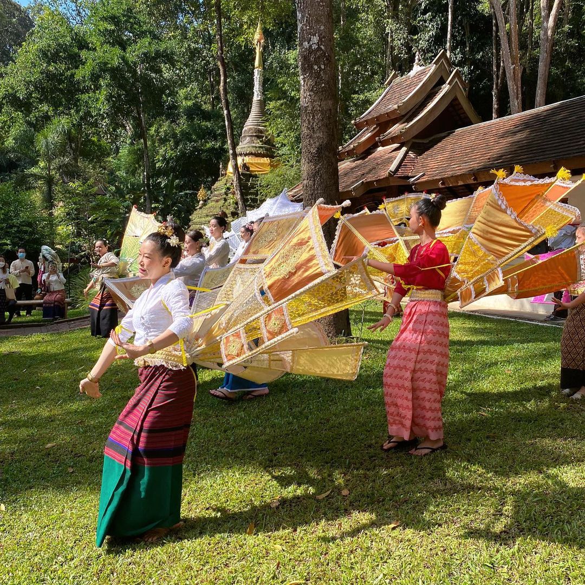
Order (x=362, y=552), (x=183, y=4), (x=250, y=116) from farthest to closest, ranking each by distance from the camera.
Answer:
1. (x=183, y=4)
2. (x=250, y=116)
3. (x=362, y=552)

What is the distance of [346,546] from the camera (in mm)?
2922

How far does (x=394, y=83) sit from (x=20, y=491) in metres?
16.0

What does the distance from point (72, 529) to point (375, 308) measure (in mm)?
8978

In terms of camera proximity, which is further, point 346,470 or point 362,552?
point 346,470

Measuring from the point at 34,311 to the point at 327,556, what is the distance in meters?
15.8

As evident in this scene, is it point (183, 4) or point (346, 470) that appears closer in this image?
point (346, 470)

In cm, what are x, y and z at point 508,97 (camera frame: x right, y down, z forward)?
(936, -847, 2195)

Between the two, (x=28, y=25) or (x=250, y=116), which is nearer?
(x=250, y=116)

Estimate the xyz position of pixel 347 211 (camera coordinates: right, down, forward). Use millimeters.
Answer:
(1642, -2418, 15117)

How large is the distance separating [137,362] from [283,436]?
1836 millimetres

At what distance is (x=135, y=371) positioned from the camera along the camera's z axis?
23.3ft

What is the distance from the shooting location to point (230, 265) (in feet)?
13.9

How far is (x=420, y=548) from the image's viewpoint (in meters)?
2.85

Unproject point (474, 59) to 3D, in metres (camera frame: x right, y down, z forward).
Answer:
(7.62, -9.75, 21.16)

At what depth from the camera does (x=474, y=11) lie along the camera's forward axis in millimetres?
20406

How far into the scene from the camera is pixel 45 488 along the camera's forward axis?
388cm

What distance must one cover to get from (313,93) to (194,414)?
4.52 m

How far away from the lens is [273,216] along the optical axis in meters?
3.57

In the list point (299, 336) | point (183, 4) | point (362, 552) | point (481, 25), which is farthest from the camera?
point (183, 4)

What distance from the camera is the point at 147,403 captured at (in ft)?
9.84

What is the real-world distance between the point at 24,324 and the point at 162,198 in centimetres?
1467

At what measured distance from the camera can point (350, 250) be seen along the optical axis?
4707 mm
